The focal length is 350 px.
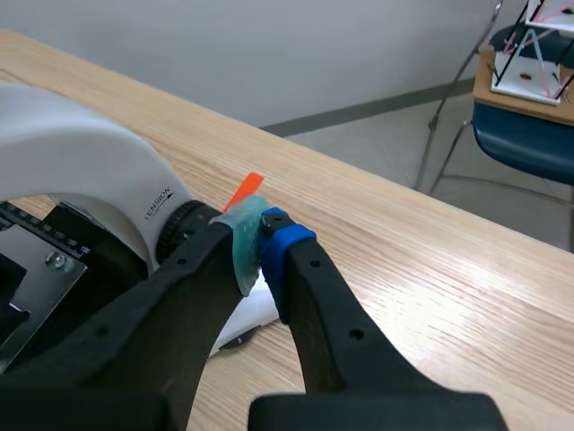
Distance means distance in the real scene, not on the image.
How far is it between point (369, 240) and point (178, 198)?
0.750 feet

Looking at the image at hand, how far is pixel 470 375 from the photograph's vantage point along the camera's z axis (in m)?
0.33

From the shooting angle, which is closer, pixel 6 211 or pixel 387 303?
pixel 6 211

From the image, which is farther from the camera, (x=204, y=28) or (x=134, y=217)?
(x=204, y=28)

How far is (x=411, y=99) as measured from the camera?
1.57 m

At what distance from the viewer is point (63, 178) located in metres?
0.16

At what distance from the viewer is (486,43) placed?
44.77 inches

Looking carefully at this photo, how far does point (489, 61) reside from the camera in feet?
3.29

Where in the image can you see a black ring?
(184, 229)

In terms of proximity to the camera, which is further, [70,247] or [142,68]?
[142,68]

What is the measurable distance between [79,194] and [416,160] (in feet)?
4.97

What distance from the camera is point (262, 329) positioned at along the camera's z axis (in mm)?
352

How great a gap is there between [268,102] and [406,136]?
675 millimetres

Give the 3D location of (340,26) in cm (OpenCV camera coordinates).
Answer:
(15.3, -60.2, 112.1)

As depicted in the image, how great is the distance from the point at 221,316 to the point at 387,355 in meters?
0.06

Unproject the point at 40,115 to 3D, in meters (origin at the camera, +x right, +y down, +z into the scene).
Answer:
(-0.109, -0.042, 0.149)

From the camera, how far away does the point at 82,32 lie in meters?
0.87

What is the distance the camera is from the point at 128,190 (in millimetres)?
200
